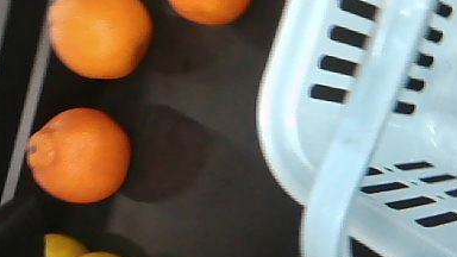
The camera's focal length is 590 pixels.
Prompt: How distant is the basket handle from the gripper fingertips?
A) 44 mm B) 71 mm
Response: A

